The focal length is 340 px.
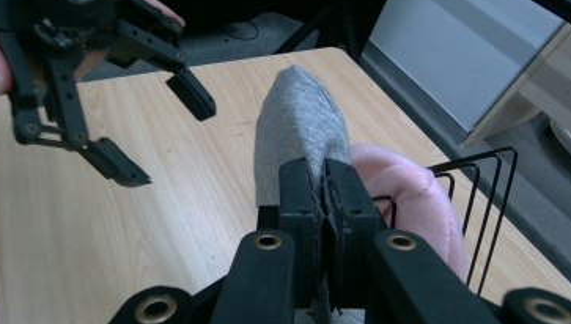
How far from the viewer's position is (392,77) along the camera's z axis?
5.758 feet

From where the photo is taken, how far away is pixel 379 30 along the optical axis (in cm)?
176.7

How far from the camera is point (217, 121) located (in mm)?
503

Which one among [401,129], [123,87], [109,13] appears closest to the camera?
[109,13]

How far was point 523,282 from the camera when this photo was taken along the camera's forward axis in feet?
1.41

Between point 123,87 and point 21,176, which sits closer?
point 21,176

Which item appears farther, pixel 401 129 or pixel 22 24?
pixel 401 129

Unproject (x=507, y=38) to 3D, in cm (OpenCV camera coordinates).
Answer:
(81.9, -45.6, 125.7)

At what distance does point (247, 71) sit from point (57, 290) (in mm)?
419

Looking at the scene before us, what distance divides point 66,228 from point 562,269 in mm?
1496

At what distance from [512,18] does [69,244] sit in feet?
4.88

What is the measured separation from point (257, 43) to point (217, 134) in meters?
1.29

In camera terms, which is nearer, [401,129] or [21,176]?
[21,176]

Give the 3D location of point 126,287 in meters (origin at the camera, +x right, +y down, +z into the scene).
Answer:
(-0.156, 0.123, 0.334)

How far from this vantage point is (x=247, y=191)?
436 mm

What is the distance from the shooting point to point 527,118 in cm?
169.7

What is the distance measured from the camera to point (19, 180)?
383 mm

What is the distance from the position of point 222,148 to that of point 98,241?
189 mm

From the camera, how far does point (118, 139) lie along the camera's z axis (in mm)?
447

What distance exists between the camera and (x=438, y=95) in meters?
1.57

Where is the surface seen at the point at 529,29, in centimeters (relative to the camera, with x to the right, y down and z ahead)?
(85.2, -46.5, 118.8)

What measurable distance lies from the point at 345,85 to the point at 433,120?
1138mm

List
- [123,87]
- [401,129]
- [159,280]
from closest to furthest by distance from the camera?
[159,280], [123,87], [401,129]
